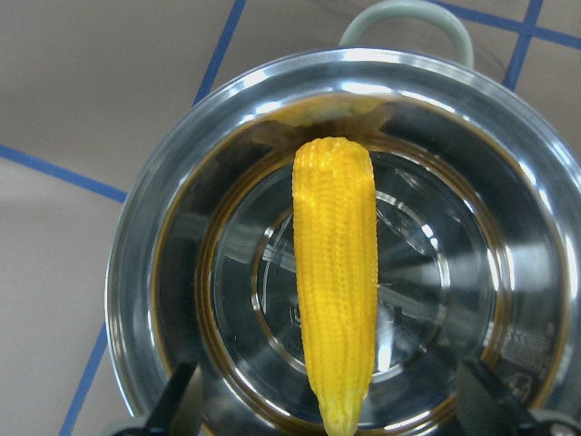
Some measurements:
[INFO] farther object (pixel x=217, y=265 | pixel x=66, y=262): pixel x=66, y=262
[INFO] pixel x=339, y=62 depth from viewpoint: 209 mm
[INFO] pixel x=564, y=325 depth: 197 mm
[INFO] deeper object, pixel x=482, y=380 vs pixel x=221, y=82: pixel x=221, y=82
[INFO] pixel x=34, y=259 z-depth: 354 mm
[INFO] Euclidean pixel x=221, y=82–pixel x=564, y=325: 298 mm
